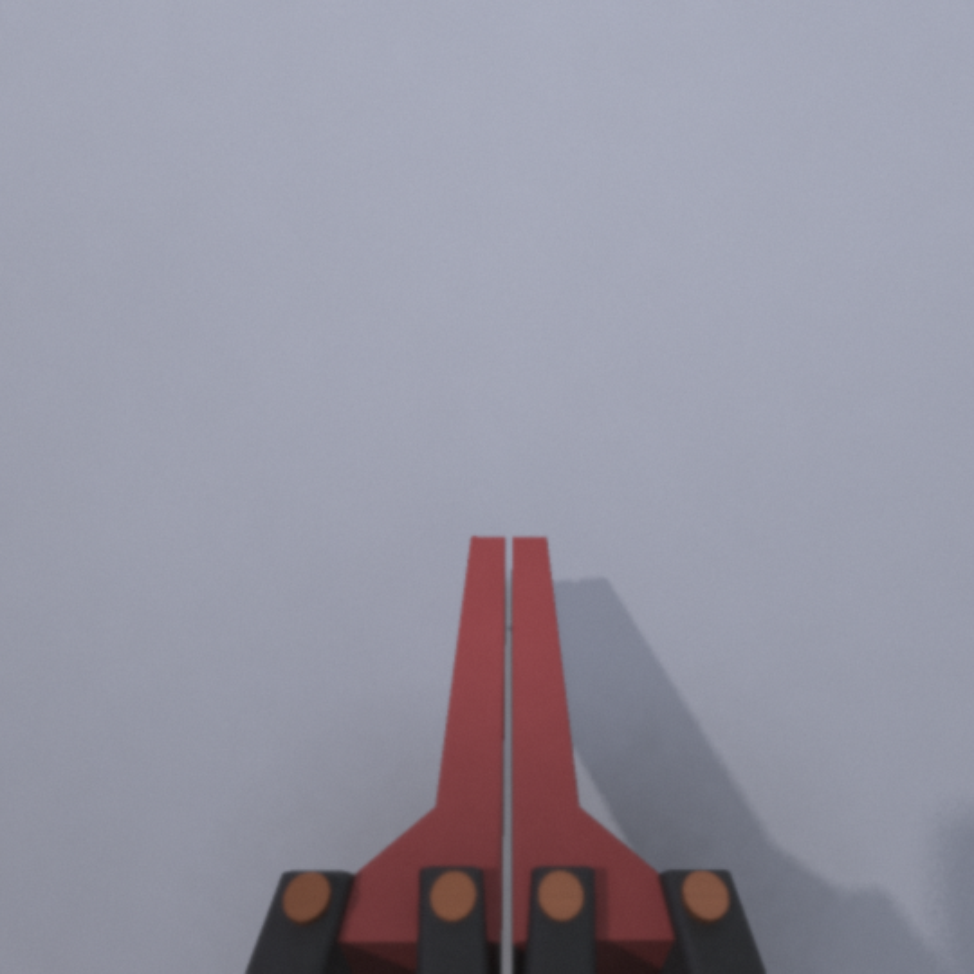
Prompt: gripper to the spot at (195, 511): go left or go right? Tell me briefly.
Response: Left, I think.

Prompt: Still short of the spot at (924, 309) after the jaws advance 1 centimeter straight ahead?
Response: yes

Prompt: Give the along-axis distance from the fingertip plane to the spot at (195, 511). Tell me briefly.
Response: 2.4 centimeters in the pointing direction.

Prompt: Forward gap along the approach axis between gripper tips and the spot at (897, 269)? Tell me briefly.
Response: I'd say 2.9 centimeters.

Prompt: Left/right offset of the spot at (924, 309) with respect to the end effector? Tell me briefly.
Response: Should be 7.3 centimeters to the right.

